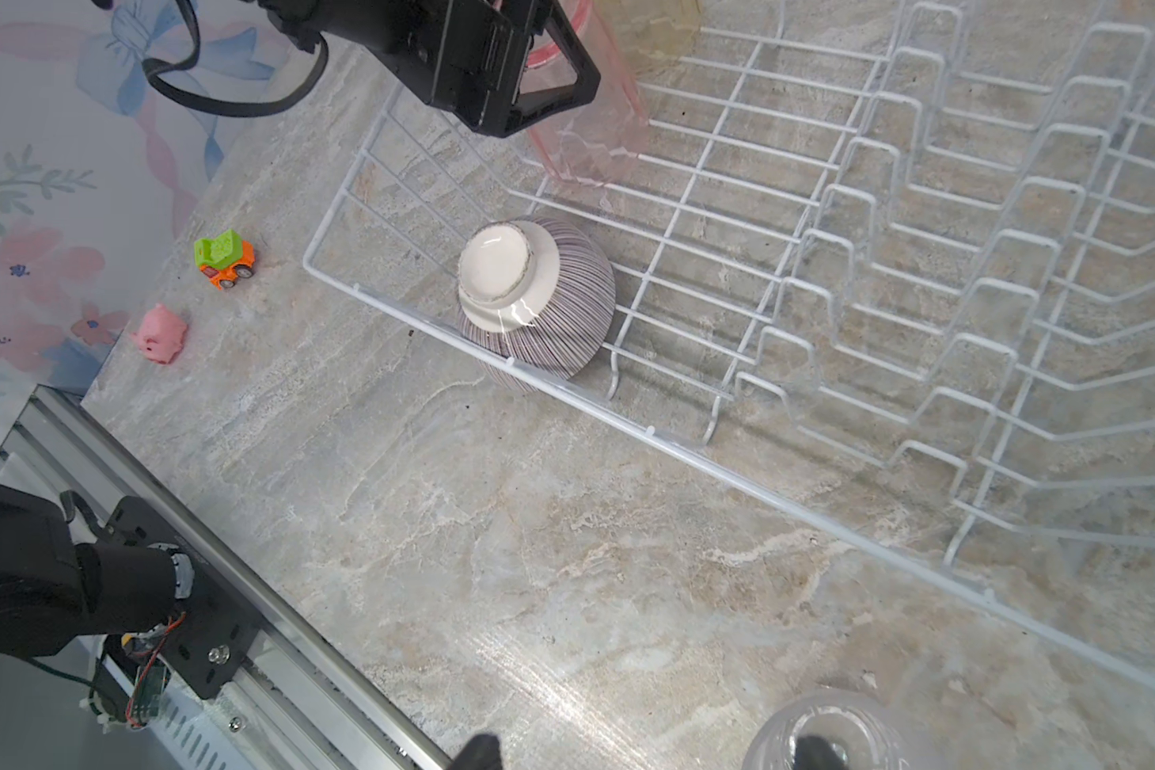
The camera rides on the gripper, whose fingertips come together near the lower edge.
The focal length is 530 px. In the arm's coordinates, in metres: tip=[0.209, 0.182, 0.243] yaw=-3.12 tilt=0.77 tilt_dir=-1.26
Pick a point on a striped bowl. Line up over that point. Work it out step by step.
Striped bowl: at (538, 307)
Going straight down, the gripper lands at: (747, 658)
Gap right in the picture ≈ -0.107 m
Gap up in the picture ≈ 0.189 m
Picture right, in the arm's axes = (cos(yaw), sin(yaw)) = (cos(-3.12), sin(-3.12)) = (-1.000, -0.022)
Picture up, in the arm's axes = (-sin(yaw), cos(yaw)) = (0.022, -1.000)
Move = gap right × picture right + gap up × picture up = -0.107 × (-1.000, -0.022) + 0.189 × (0.022, -1.000) = (0.111, -0.187) m
New position = tip + move = (0.209, 0.182) + (0.111, -0.187) = (0.320, -0.005) m
Length of the move = √(0.111² + (-0.187)²) = 0.217 m
Lined up to begin with (within 0.02 m)? 0.217 ≥ 0.02, so no
